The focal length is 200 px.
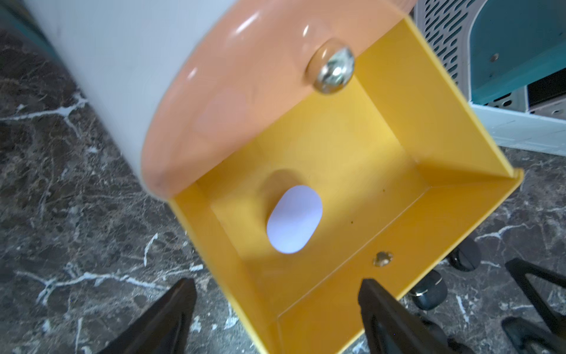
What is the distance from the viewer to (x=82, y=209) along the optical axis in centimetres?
27.4

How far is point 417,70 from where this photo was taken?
0.519 ft

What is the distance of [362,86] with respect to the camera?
0.717ft

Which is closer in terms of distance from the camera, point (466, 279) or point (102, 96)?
point (102, 96)

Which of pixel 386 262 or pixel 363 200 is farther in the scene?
pixel 363 200

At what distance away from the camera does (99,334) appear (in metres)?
0.26

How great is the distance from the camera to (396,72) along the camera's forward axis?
17.4 cm

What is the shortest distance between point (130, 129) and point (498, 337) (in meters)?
0.53

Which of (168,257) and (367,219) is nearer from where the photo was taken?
(367,219)

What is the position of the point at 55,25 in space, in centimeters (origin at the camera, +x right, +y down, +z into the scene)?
(-8.8, -5.6, 7.9)

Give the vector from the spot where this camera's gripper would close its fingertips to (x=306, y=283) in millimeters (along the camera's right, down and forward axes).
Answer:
(29, 49, 101)

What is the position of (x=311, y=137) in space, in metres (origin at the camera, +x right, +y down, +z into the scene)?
(0.037, -0.039, 0.211)

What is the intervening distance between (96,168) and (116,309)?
0.18 meters

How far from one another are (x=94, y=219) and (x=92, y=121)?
0.431ft

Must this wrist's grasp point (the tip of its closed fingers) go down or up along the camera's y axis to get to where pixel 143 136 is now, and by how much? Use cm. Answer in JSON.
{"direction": "up", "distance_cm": 6.4}

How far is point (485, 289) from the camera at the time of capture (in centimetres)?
31.5

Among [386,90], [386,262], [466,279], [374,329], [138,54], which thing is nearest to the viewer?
[138,54]

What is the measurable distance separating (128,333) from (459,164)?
24.2 centimetres

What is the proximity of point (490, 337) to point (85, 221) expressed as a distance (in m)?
0.62

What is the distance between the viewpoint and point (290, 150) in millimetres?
207

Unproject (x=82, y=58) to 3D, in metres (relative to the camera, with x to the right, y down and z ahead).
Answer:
(-0.075, -0.043, 0.076)

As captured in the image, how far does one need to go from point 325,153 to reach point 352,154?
3.0 cm

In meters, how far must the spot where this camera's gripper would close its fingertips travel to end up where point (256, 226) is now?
0.10

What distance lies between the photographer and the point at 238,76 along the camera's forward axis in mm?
68

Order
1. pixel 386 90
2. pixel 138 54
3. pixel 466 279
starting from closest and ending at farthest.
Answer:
pixel 138 54, pixel 386 90, pixel 466 279

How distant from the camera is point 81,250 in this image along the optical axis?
0.878 feet

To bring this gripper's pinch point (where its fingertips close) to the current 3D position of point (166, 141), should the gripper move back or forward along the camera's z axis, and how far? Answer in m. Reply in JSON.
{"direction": "back", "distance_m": 0.019}
